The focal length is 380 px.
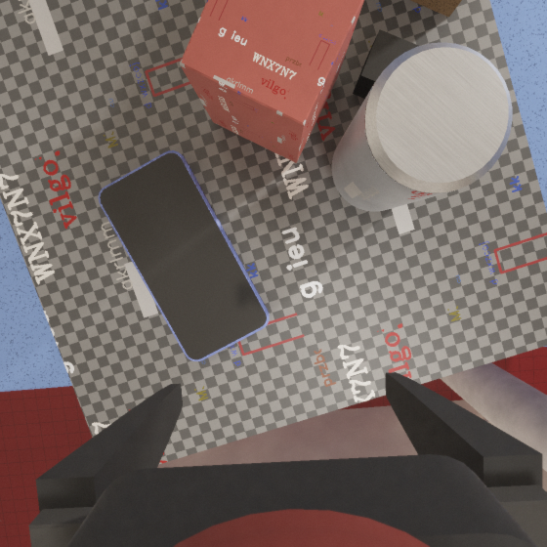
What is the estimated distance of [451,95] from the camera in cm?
16.5

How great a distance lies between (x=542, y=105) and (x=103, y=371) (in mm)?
400

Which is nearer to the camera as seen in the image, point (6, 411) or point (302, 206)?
point (302, 206)

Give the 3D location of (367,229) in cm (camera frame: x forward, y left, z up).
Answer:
(29.2, -7.3, 3.4)

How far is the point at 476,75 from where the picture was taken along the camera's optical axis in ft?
0.538

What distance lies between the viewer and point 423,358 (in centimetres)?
30.0

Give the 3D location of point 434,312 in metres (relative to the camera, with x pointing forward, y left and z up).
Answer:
(0.296, -0.127, -0.030)

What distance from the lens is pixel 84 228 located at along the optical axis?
29.6 centimetres

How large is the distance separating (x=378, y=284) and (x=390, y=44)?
0.167 meters

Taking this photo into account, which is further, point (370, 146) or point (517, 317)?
point (517, 317)

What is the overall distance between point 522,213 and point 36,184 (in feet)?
1.235

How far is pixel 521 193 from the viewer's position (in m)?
0.287

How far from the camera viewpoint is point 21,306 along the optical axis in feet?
1.003

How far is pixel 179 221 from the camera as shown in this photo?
28.6cm

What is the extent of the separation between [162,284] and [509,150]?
0.928 feet

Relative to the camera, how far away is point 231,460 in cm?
81.0

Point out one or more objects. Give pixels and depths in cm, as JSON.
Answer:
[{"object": "cube", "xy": [380, 60], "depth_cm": 25.0}, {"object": "box", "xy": [269, 65], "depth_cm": 18.9}, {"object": "phone", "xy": [184, 256], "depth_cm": 28.8}, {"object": "can", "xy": [424, 128], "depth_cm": 16.6}]

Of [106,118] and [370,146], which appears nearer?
[370,146]
